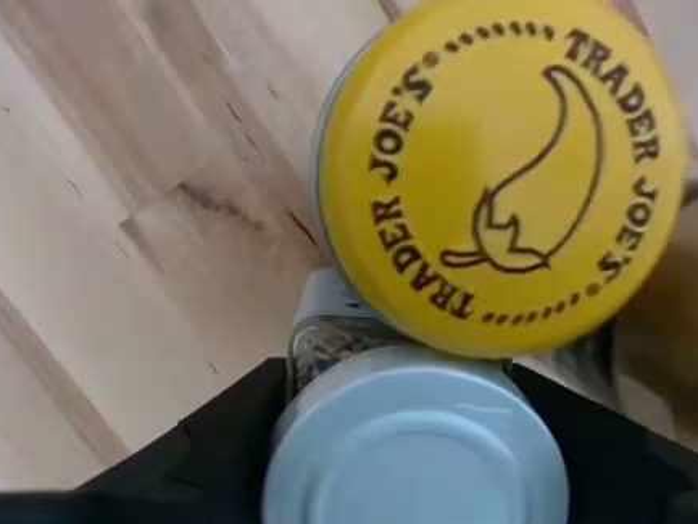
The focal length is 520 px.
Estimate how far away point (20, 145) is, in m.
0.164
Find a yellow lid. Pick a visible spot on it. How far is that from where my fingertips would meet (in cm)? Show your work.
Where the fingertips would meet: at (398, 383), depth ≈ 10.9 cm
Yellow lid: at (500, 162), depth ≈ 6.4 cm
Ahead = object depth - fingertip depth = 6.4 - 10.9 = -4.5 cm
Right of the fingertips ≈ 0.8 cm
Down from the fingertips ≈ -3.5 cm
Distance = sqrt(ahead^2 + right^2 + down^2) = sqrt((-4.5)^2 + 0.8^2 + (-3.5)^2) = 5.8 cm
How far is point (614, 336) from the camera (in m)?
0.093
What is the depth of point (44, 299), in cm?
17.3
